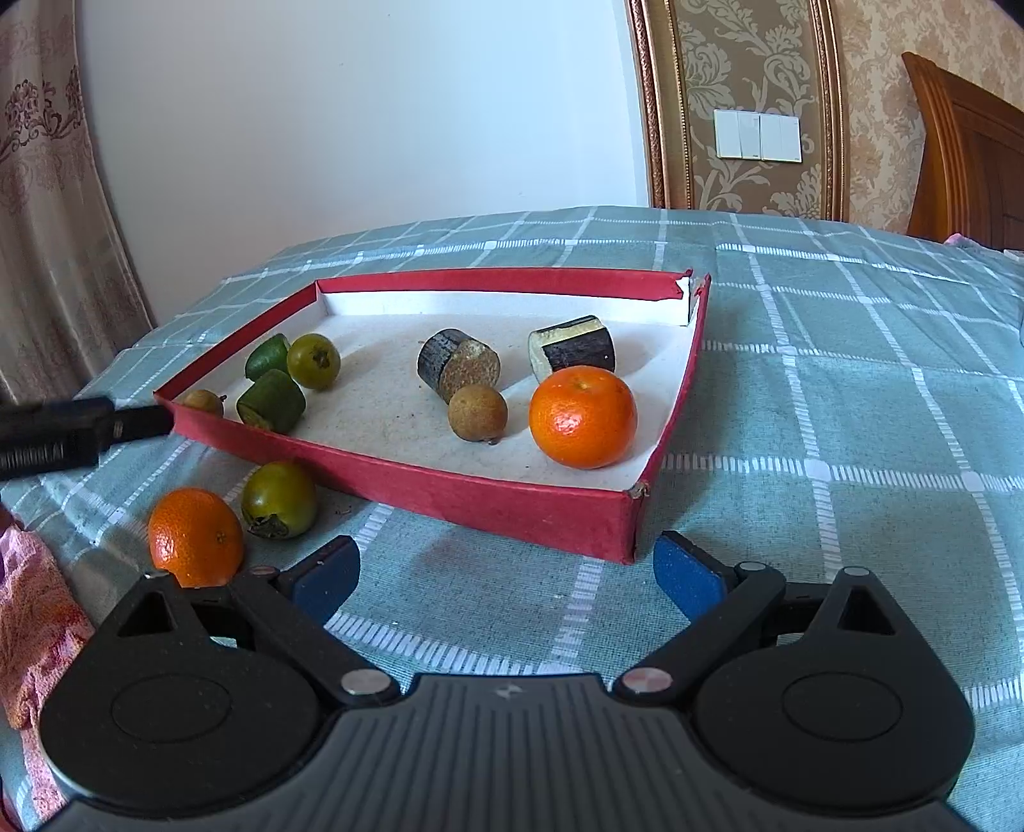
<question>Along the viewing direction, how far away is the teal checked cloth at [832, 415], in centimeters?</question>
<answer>19.9</answer>
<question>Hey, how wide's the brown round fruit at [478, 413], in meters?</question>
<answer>0.027</answer>
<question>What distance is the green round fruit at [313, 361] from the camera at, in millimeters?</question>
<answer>275</answer>
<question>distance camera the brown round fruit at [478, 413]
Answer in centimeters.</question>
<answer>21.1</answer>
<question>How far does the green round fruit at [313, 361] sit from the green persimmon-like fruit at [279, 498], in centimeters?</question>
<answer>12.3</answer>
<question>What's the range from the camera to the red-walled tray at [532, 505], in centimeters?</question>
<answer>15.1</answer>
